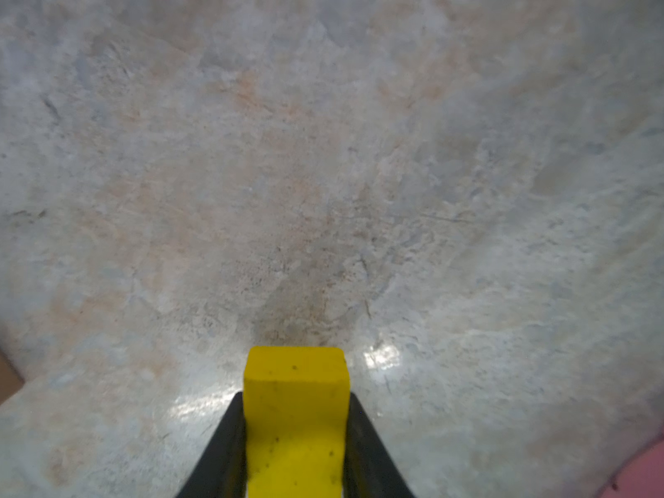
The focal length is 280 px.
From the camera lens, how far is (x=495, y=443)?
0.13m

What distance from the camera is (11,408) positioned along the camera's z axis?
0.10 metres

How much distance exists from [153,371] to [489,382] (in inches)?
5.27

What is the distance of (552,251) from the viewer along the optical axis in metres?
0.11

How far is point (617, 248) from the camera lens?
0.359 ft

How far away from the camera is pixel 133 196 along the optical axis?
0.09 m

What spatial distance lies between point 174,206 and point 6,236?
0.203 ft

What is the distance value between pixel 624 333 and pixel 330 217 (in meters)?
0.12

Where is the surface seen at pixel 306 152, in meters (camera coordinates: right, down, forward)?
(-0.009, -0.029, 0.089)

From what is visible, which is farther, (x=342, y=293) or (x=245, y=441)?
(x=342, y=293)

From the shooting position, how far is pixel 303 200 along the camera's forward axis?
0.09 m

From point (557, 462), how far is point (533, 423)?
24 mm

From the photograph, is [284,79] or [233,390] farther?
[233,390]

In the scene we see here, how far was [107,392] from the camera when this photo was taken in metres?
0.10

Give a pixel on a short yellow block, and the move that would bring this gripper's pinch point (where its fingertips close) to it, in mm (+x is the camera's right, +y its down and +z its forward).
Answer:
(295, 375), offset (1, -18, -18)

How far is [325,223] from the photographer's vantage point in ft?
0.31

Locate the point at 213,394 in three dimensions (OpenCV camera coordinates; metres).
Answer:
(-0.049, 0.056, 0.109)
